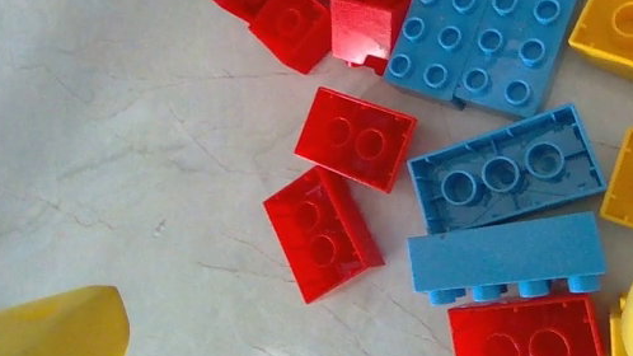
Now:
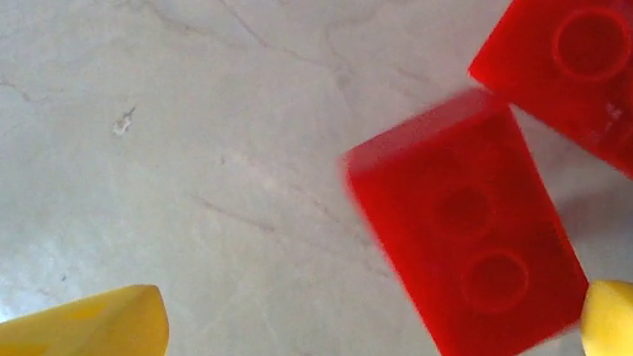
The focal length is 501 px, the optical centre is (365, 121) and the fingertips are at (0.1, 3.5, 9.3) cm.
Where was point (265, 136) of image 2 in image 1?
[230, 218]
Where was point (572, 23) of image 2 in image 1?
[330, 124]
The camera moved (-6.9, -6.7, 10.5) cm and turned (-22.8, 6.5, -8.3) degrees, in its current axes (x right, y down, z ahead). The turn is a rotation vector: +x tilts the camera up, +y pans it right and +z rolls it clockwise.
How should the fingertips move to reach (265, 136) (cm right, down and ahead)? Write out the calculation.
Match in image 1: (230, 218)
Lens distortion: small
Corrected for the turn = (230, 218) rotated by (22.8, -6.5, 8.3) degrees = (166, -10)
Shift in y = -10 - 136 = -146 px
Pixels from centre = -10 - 121 = -131 px
Depth = (focal length × move down - pixels from centre × move ahead) / shift = (501 × (-6.7) - (-131) × 10.5) / (-146) = (-3356.7 - (-1375.5)) / (-146) = -1981.2 / (-146) = 13.6 cm
Right of the camera = (x - centre x) × depth / focal length = (265 - 365) × 13.6 / 501 = -2.7 cm
Down from the camera = (y - centre y) × depth / focal length = (136 - 121) × 13.6 / 501 = 0.4 cm
Offset = (right, down, depth) - fingertips = (-2.7, 0.4, 13.6) - (0.1, 3.5, 9.3) = (-2.8, -3.1, 4.3) cm
Between the fingers? no
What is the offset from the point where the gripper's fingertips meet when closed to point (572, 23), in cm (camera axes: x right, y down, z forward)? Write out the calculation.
Match in image 1: (330, 124)
Lens distortion: small
Corrected for the turn = (330, 124) rotated by (22.8, -6.5, 8.3) degrees = (282, -98)
Shift in x = 282 - 572 = -290 px
Pixels from centre = 282 - 365 = -83 px
Depth = (focal length × move right - pixels from centre × move ahead) / shift = (501 × (-6.9) - (-83) × 10.5) / (-290) = (-3456.9 - (-871.5)) / (-290) = -2585.4 / (-290) = 8.9 cm
Right of the camera = (x - centre x) × depth / focal length = (572 - 365) × 8.9 / 501 = 3.7 cm
Down from the camera = (y - centre y) × depth / focal length = (23 - 121) × 8.9 / 501 = -1.7 cm
Offset = (right, down, depth) - fingertips = (3.7, -1.7, 8.9) - (0.1, 3.5, 9.3) = (3.6, -5.2, -0.4) cm
Between the fingers? no
